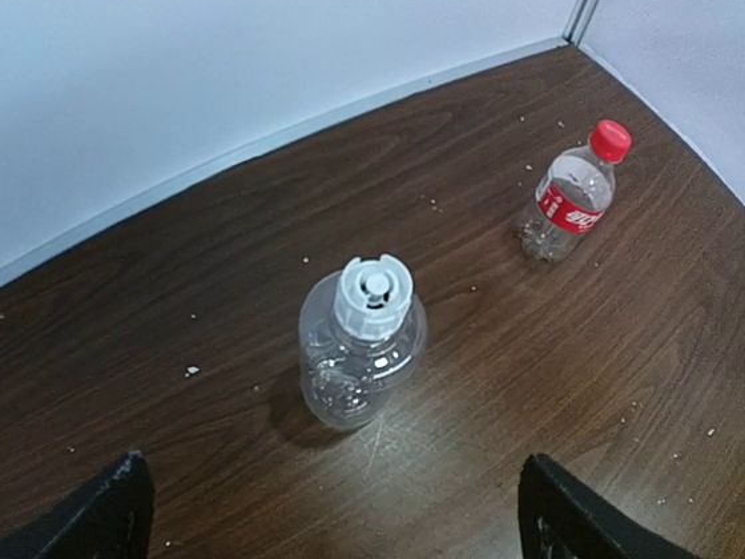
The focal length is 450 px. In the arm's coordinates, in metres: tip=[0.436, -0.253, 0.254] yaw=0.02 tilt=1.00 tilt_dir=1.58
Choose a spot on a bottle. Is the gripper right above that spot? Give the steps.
Bottle: pixel (362, 320)
Where the gripper would land: (326, 502)
Error right in the picture ~ 0.012 m
Error up in the picture ~ 0.072 m
Picture right, in the arm's axes = (cos(yaw), sin(yaw)) = (cos(0.02), sin(0.02)) = (1.000, 0.020)
Picture up, in the arm's axes = (-sin(yaw), cos(yaw)) = (-0.020, 1.000)
Move = error right * picture right + error up * picture up = 0.012 * (1.000, 0.020) + 0.072 * (-0.020, 1.000) = (0.011, 0.072) m
Target = tip + move = (0.436, -0.253) + (0.011, 0.072) = (0.447, -0.181) m
Distance to move = sqrt(0.011**2 + 0.072**2) = 0.073 m
Lined up (within 0.02 m)? 0.073 >= 0.02, so no
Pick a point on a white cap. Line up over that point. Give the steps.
White cap: pixel (374, 296)
Where the gripper would land: (326, 502)
Error right in the picture ~ 0.017 m
Error up in the picture ~ 0.080 m
Picture right, in the arm's axes = (cos(yaw), sin(yaw)) = (cos(0.02), sin(0.02)) = (1.000, 0.020)
Picture up, in the arm's axes = (-sin(yaw), cos(yaw)) = (-0.020, 1.000)
Move = error right * picture right + error up * picture up = 0.017 * (1.000, 0.020) + 0.080 * (-0.020, 1.000) = (0.015, 0.080) m
Target = tip + move = (0.436, -0.253) + (0.015, 0.080) = (0.451, -0.173) m
Distance to move = sqrt(0.015**2 + 0.080**2) = 0.081 m
Already lined up (within 0.02 m)? 0.081 >= 0.02, so no
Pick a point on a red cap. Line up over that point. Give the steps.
Red cap: pixel (609, 139)
Where the gripper would land: (326, 502)
Error right in the picture ~ 0.204 m
Error up in the picture ~ 0.221 m
Picture right, in the arm's axes = (cos(yaw), sin(yaw)) = (cos(0.02), sin(0.02)) = (1.000, 0.020)
Picture up, in the arm's axes = (-sin(yaw), cos(yaw)) = (-0.020, 1.000)
Move = error right * picture right + error up * picture up = 0.204 * (1.000, 0.020) + 0.221 * (-0.020, 1.000) = (0.200, 0.225) m
Target = tip + move = (0.436, -0.253) + (0.200, 0.225) = (0.636, -0.028) m
Distance to move = sqrt(0.200**2 + 0.225**2) = 0.301 m
Already lined up (within 0.02 m)? 0.301 >= 0.02, so no
